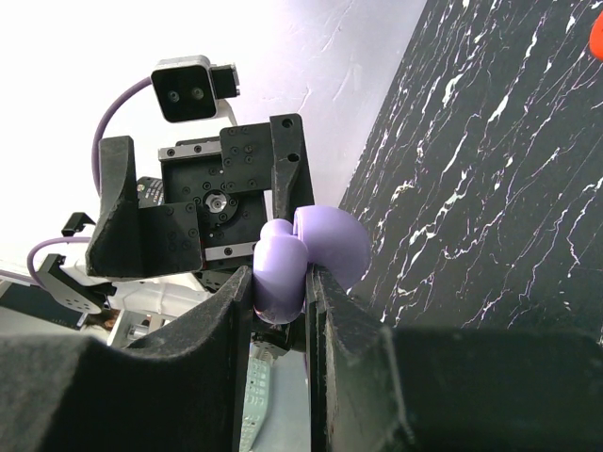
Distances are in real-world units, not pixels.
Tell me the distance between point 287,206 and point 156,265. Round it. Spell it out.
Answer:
eleven centimetres
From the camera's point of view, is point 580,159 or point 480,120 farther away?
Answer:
point 480,120
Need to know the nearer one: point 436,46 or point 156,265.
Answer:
point 156,265
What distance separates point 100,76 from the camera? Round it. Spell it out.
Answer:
sixty-nine centimetres
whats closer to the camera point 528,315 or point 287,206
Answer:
point 287,206
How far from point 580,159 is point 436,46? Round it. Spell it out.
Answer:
thirty-seven centimetres
